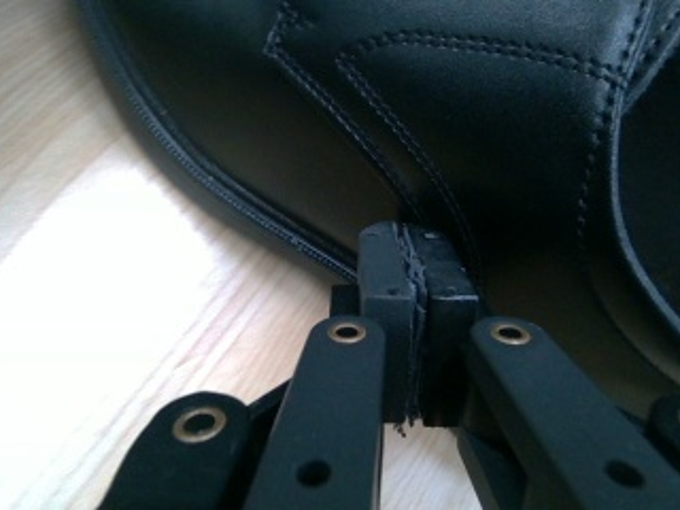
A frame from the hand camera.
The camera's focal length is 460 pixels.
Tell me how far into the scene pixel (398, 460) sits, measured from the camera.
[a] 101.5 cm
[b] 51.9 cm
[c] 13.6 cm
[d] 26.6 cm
c
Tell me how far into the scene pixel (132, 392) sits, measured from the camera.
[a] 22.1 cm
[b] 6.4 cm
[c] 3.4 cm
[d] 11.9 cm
d
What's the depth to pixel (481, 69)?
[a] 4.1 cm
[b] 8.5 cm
b
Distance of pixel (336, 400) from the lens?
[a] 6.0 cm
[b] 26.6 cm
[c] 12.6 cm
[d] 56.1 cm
a
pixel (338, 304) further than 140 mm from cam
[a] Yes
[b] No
b
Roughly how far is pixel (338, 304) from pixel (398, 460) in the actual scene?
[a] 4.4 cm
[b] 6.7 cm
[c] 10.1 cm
b
